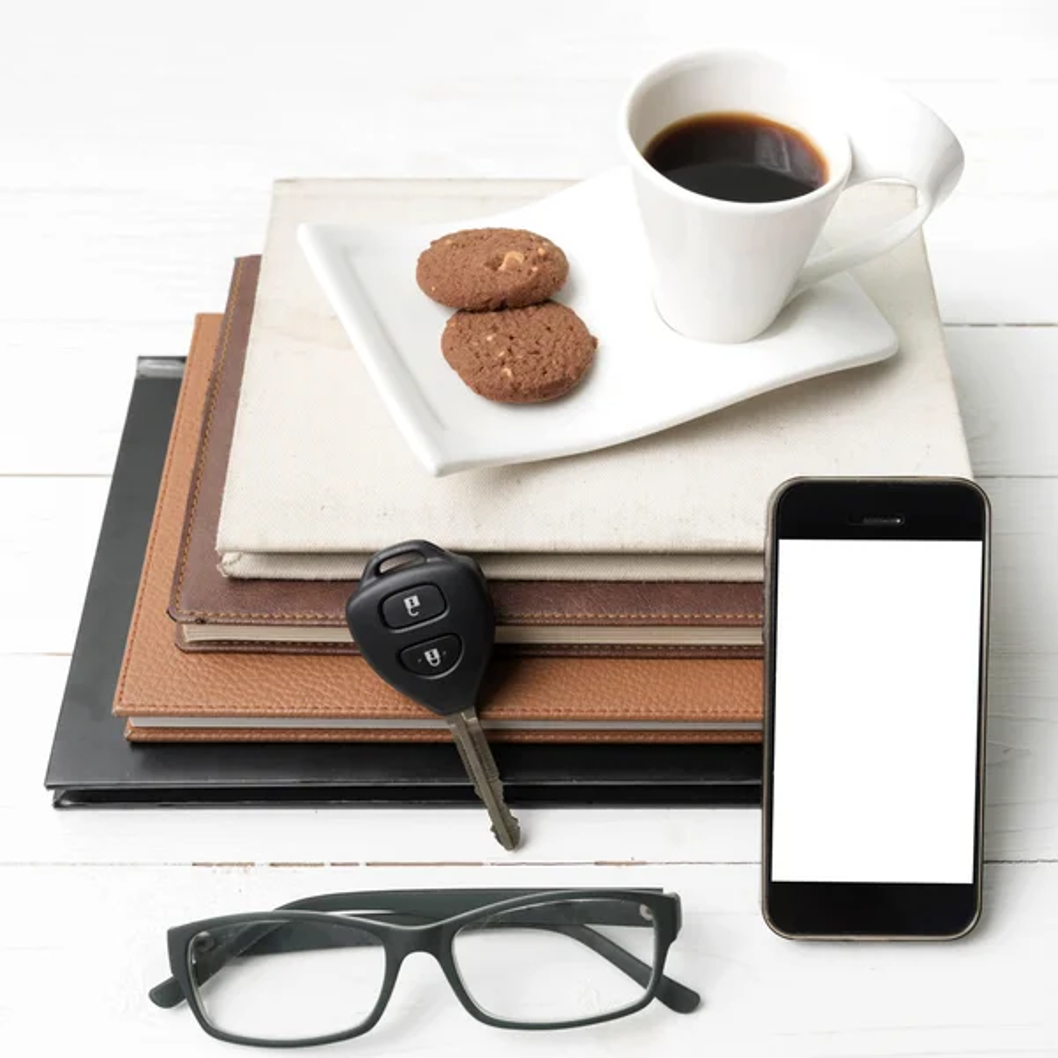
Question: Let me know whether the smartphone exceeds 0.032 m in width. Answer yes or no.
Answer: Yes.

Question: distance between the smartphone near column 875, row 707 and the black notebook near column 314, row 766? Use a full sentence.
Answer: A string stretched from the smartphone near column 875, row 707 to the black notebook near column 314, row 766 would measure 0.158 m.

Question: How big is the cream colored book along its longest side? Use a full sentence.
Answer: The longest side of the cream colored book is approximately 0.199 m.

